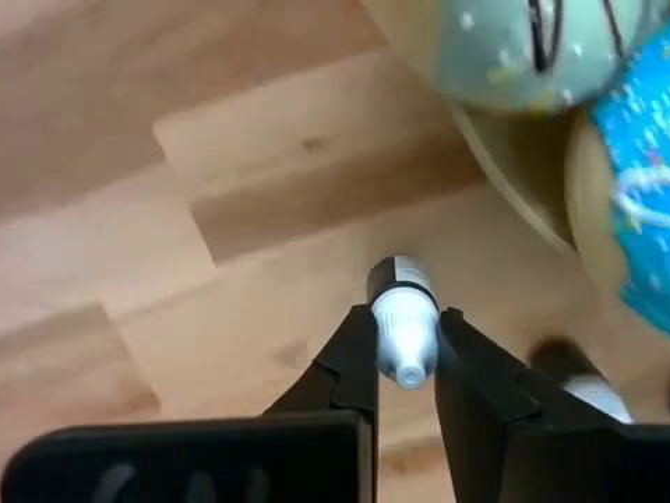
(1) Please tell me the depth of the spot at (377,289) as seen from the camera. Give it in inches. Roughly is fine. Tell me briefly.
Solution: The spot at (377,289) sits 5 in from the camera.
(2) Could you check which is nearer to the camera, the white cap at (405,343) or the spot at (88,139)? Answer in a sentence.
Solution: Of the white cap at (405,343) and the spot at (88,139), the camera is closer to the white cap at (405,343).
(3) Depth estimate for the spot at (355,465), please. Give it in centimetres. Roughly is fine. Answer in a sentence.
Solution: The distance between the lens and the spot at (355,465) is 4 cm.
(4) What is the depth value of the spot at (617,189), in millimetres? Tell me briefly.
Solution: The depth of the spot at (617,189) is 84 mm.
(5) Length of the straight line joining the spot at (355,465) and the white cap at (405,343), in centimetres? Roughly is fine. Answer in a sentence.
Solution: The distance separating the spot at (355,465) and the white cap at (405,343) is roughly 6 cm.
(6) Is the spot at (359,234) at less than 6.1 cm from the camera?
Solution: No
